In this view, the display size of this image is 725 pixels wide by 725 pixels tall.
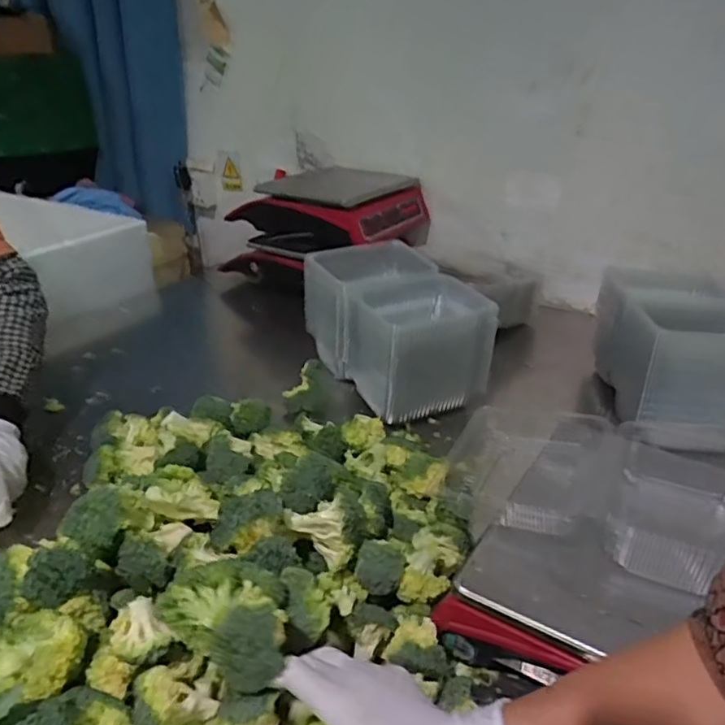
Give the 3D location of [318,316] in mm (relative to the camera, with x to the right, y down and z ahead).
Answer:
(-71, -73, 1024)

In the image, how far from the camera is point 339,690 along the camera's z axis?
39.5 centimetres

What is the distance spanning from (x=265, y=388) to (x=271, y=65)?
804 millimetres

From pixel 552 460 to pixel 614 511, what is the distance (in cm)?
7.7

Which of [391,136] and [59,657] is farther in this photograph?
[391,136]

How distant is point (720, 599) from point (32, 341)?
825 mm

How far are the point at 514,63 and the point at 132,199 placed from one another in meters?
1.181

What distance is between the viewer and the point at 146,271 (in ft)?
4.598

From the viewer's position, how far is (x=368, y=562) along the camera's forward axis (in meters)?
0.541

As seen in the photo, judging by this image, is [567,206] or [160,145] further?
[160,145]

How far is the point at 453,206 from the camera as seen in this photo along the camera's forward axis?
136.5 centimetres

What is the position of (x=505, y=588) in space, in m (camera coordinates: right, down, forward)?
(0.117, 0.184, 0.497)

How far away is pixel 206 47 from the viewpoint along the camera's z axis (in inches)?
66.04

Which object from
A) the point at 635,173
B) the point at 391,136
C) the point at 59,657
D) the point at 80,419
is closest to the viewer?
the point at 59,657

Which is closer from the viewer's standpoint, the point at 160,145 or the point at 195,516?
the point at 195,516

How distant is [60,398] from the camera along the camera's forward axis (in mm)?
939

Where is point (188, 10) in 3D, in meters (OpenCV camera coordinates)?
(-0.446, -0.902, 1.680)

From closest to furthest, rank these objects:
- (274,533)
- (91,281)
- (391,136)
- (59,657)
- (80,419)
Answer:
(59,657)
(274,533)
(80,419)
(91,281)
(391,136)

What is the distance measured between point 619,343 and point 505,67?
0.499 m

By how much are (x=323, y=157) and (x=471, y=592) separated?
1.298 metres

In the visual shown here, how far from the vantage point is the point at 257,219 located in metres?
1.273

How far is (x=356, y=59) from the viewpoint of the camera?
52.35 inches

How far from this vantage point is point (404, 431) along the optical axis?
0.872 meters
